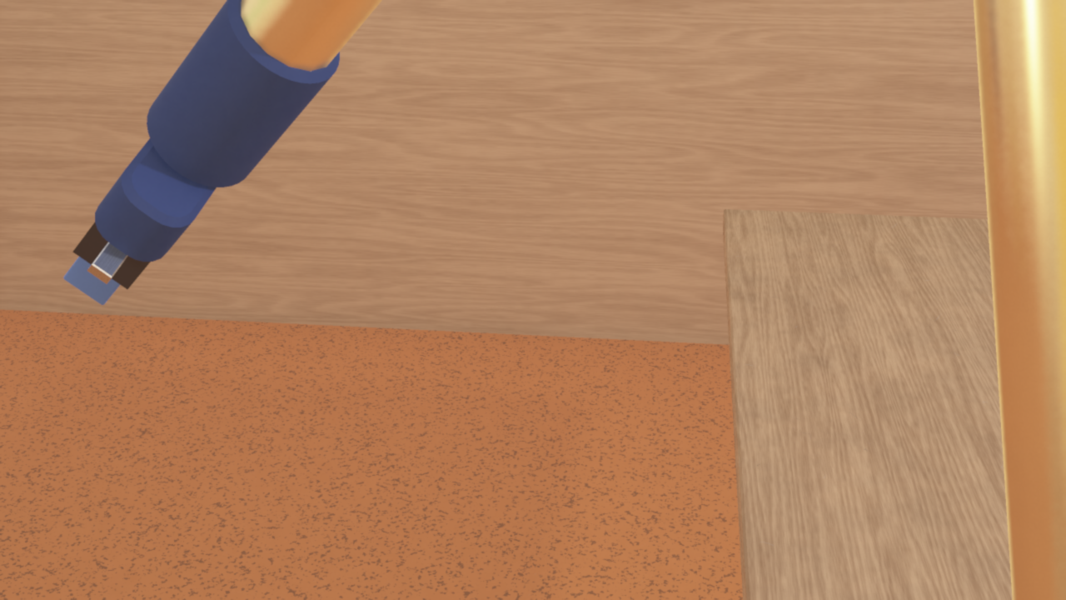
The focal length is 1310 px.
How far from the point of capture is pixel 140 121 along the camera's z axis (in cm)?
345.5

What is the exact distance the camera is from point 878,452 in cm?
104.3

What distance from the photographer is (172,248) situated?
3573mm

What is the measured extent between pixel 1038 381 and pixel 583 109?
9.598ft

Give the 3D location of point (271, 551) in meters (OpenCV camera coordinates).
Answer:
(-0.498, 0.479, 2.510)

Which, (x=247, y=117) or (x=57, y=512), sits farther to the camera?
(x=57, y=512)

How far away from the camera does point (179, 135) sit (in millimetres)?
531

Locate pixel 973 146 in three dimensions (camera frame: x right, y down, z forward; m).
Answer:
(1.081, -0.377, 3.230)

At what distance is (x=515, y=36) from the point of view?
3265 mm

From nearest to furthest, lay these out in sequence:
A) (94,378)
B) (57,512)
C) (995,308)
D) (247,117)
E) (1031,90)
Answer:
(1031,90)
(995,308)
(247,117)
(57,512)
(94,378)

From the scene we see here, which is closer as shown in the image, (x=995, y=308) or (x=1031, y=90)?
(x=1031, y=90)

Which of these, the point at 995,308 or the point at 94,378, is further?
the point at 94,378

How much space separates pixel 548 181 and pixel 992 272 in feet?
9.72

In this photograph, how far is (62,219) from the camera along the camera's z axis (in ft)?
11.75

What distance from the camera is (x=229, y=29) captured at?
1.632 ft

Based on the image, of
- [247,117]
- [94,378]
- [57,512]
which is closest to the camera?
[247,117]

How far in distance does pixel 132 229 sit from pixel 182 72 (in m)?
0.07

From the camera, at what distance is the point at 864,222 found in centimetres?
162.3

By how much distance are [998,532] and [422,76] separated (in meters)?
2.58

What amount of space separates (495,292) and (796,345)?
90.02 inches

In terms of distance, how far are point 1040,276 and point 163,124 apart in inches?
13.33

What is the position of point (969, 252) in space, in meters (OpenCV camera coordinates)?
(0.503, -0.054, 1.513)

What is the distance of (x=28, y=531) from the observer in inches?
101.35
